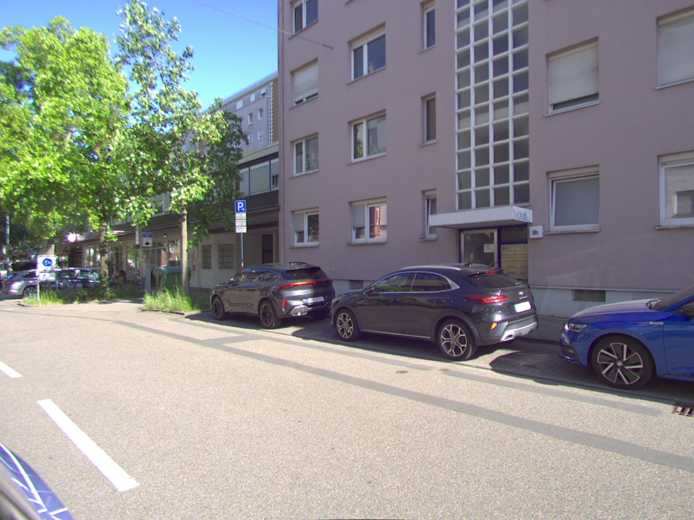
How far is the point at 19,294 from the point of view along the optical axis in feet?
74.5

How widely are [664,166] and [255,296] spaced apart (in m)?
9.69

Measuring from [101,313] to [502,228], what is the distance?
45.6 ft

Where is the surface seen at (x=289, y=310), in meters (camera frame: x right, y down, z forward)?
(-1.36, 1.15, 10.39)

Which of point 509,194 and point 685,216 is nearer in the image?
point 685,216

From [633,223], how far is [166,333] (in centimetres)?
1071

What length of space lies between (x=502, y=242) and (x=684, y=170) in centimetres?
406

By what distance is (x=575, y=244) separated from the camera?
31.5ft

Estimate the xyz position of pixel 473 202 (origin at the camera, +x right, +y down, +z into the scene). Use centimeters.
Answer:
(374, -164, 1254)

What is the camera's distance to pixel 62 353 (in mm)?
8022

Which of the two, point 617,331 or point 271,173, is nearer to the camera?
point 617,331

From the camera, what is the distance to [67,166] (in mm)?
18018

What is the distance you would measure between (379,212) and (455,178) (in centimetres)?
540

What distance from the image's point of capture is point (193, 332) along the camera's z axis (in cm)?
1063

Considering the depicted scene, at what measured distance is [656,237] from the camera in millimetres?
8451

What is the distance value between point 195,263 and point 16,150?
42.9ft

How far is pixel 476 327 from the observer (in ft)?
21.5

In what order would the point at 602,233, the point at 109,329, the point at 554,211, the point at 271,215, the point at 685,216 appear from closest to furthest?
the point at 685,216
the point at 602,233
the point at 554,211
the point at 109,329
the point at 271,215

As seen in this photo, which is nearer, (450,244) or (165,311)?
(450,244)

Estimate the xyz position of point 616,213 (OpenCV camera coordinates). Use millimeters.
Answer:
(5746, -957, 8970)

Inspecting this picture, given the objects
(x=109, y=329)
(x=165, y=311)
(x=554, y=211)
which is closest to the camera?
(x=554, y=211)

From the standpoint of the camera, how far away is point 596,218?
9519 mm

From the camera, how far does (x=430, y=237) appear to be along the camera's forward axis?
12.8 metres
